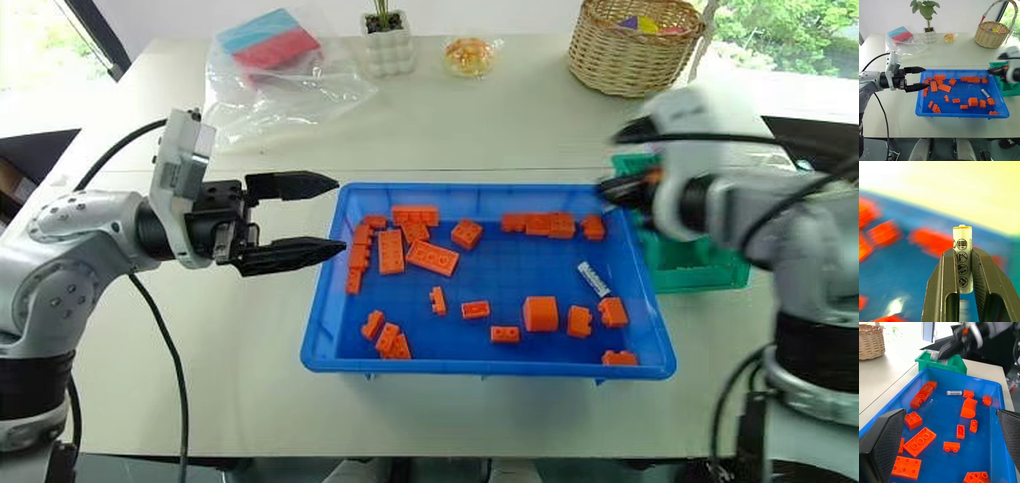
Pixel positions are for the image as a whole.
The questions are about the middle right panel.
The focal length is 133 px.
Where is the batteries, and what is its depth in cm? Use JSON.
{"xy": [962, 235], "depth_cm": 9.0}
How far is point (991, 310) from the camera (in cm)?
6.1
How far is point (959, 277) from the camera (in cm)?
9.3
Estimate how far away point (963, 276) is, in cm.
9.3
